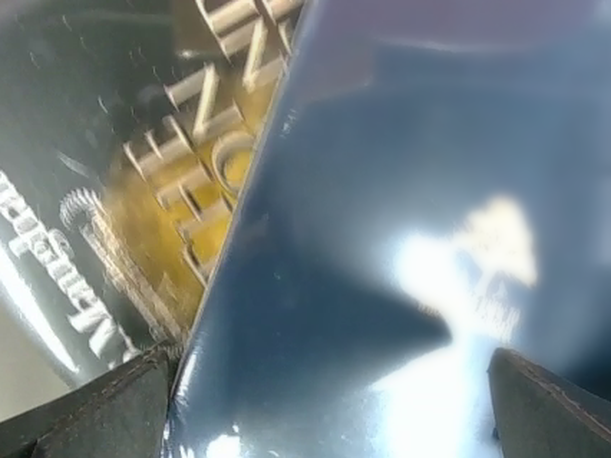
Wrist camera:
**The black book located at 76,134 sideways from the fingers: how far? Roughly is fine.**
left by 66mm

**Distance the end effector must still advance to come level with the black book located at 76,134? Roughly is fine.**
43mm

